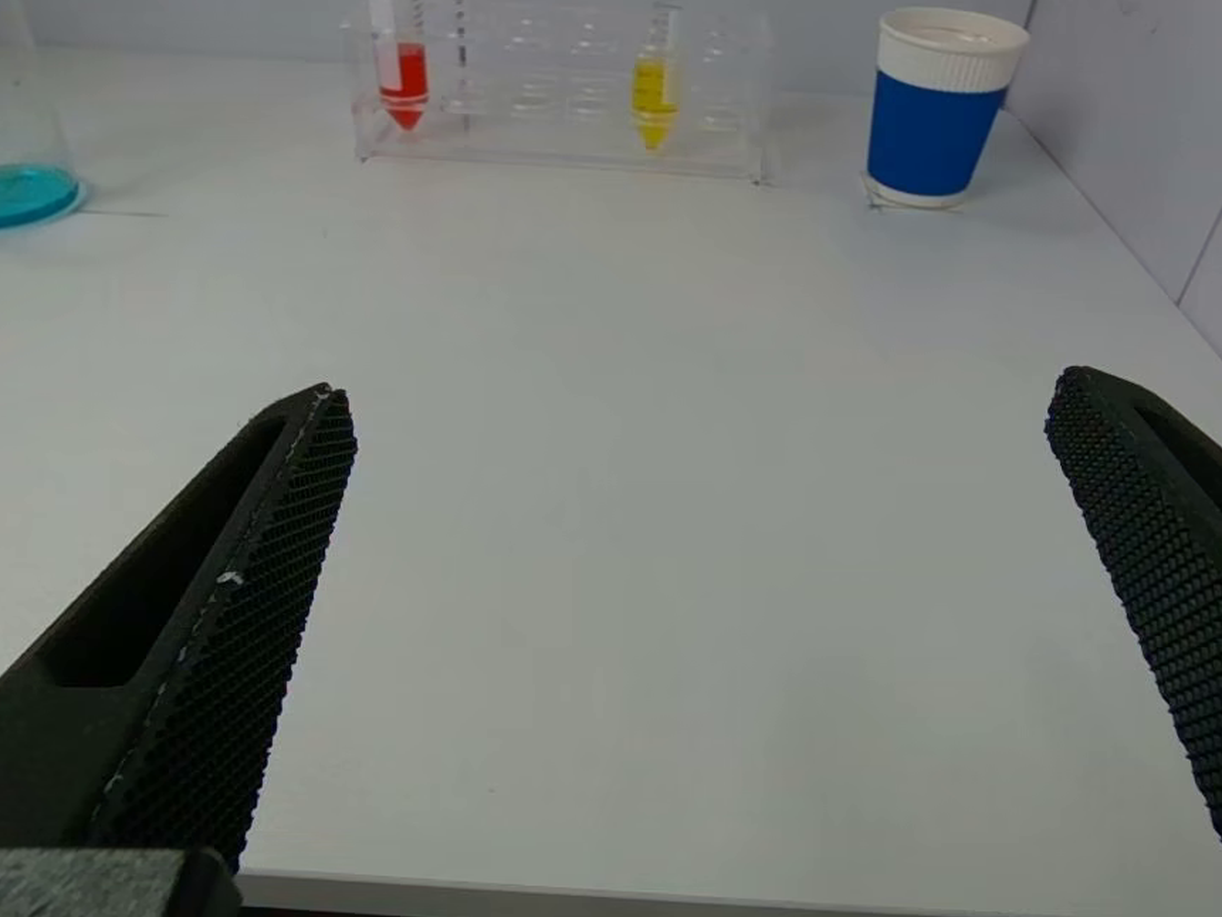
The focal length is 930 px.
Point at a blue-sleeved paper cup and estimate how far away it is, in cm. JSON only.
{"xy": [947, 53], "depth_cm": 45.7}
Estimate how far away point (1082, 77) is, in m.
0.56
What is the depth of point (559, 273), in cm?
43.4
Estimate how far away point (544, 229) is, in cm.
47.1
